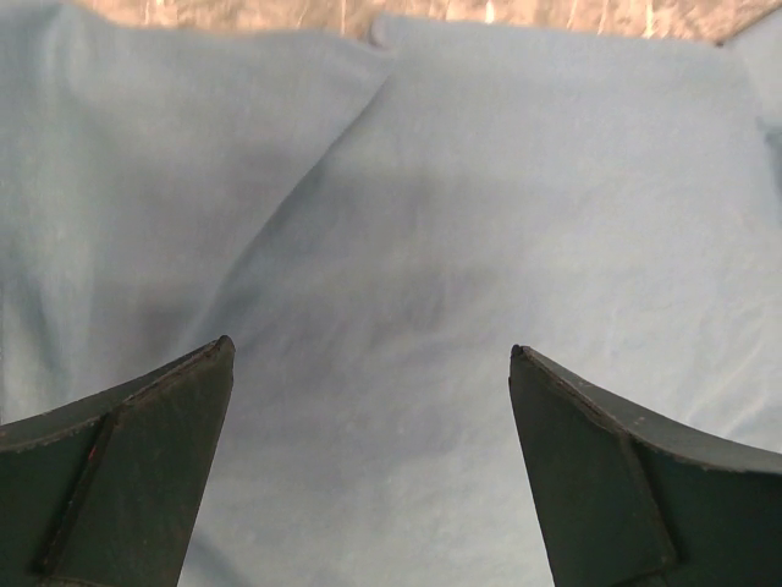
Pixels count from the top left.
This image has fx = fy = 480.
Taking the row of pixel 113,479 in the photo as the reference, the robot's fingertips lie above it.
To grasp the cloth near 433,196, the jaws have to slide right.
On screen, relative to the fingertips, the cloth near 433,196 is higher.
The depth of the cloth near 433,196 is 20.8 cm.
